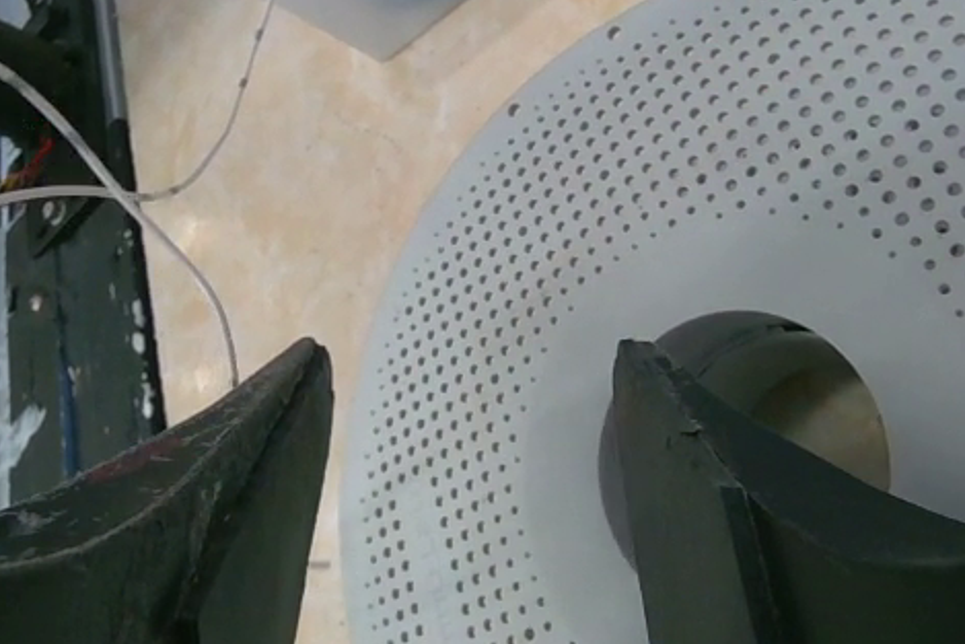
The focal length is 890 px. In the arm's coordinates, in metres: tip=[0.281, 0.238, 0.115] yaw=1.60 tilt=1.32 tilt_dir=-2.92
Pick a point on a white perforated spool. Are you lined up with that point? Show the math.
White perforated spool: at (879, 145)
Spot straight below the gripper: (592, 395)
Offset right in the image ≈ 0.061 m
Offset up in the image ≈ 0.035 m
Image right, in the arm's axes = (cos(yaw), sin(yaw)) = (cos(1.60), sin(1.60)) = (-0.029, 1.000)
Image up, in the arm's axes = (-sin(yaw), cos(yaw)) = (-1.000, -0.029)
Move = offset right × image right + offset up × image up = 0.061 × (-0.029, 1.000) + 0.035 × (-1.000, -0.029) = (-0.037, 0.060) m
Target = tip + move = (0.281, 0.238) + (-0.037, 0.060) = (0.244, 0.298) m
Length of the move = √((-0.037)² + 0.060²) = 0.070 m
Lined up (within 0.02 m)? 0.070 ≥ 0.02, so no
